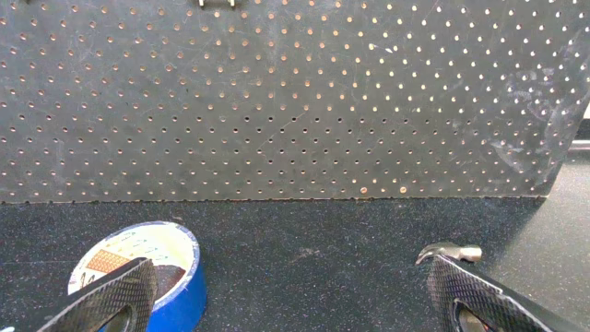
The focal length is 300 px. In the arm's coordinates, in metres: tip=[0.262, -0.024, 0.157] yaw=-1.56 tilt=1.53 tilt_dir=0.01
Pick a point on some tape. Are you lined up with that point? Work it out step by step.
Tape: at (160, 241)
Going straight down, the gripper lands: below the picture
Error right in the picture ≈ -0.114 m
Error up in the picture ≈ 0.121 m
Picture right, in the arm's axes = (cos(yaw), sin(yaw)) = (cos(-1.56), sin(-1.56)) = (0.011, -1.000)
Picture up, in the arm's axes = (-sin(yaw), cos(yaw)) = (1.000, 0.011)
Move = error right × picture right + error up × picture up = -0.114 × (0.011, -1.000) + 0.121 × (1.000, 0.011) = (0.120, 0.115) m
Target = tip + move = (0.262, -0.024) + (0.120, 0.115) = (0.382, 0.091) m
Distance to move = √(0.120² + 0.115²) = 0.166 m
Lined up (within 0.02 m)? 0.166 ≥ 0.02, so no
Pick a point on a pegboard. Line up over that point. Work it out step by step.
Pegboard: at (265, 100)
Going straight down, the gripper lands: below the picture
Error right in the picture ≈ -0.034 m
Error up in the picture ≈ 0.240 m
Picture right, in the arm's axes = (cos(yaw), sin(yaw)) = (cos(-1.56), sin(-1.56)) = (0.011, -1.000)
Picture up, in the arm's axes = (-sin(yaw), cos(yaw)) = (1.000, 0.011)
Move = error right × picture right + error up × picture up = -0.034 × (0.011, -1.000) + 0.240 × (1.000, 0.011) = (0.240, 0.037) m
Target = tip + move = (0.262, -0.024) + (0.240, 0.037) = (0.502, 0.013) m
Distance to move = √(0.240² + 0.037²) = 0.243 m
Already lined up (within 0.02 m)? 0.243 ≥ 0.02, so no
